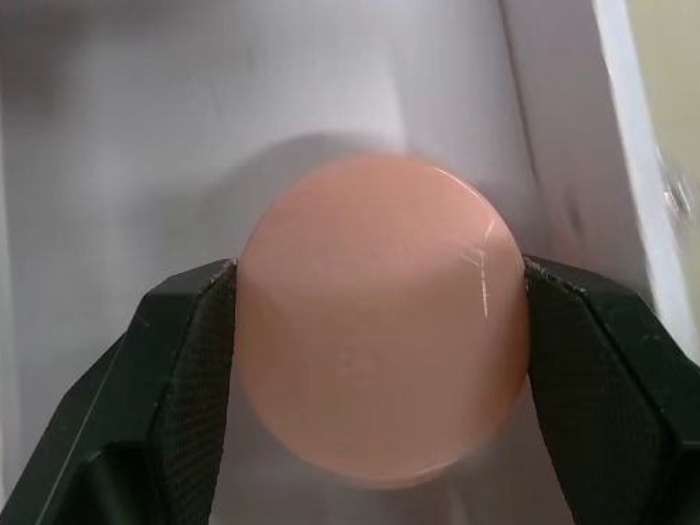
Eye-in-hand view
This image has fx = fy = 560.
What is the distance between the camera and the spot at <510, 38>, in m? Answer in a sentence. The spot at <510, 38> has a depth from the camera of 0.114 m.
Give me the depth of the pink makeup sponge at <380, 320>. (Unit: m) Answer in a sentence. From the viewpoint of this photo, the pink makeup sponge at <380, 320> is 0.088 m away.
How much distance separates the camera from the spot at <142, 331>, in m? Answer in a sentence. The camera's distance to the spot at <142, 331> comes out to 0.069 m.
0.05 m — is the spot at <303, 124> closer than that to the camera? nope
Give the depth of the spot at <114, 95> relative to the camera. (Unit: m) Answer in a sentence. The estimated depth of the spot at <114, 95> from the camera is 0.109 m.
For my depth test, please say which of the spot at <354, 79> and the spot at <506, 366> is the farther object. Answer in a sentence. Comparing the spot at <506, 366> and the spot at <354, 79>, the more distant object is the spot at <354, 79>.
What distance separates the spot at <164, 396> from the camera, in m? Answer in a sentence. The camera is separated from the spot at <164, 396> by 0.061 m.
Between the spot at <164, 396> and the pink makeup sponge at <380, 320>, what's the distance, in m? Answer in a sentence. Taking depth into account, the spot at <164, 396> and the pink makeup sponge at <380, 320> are 0.037 m apart.
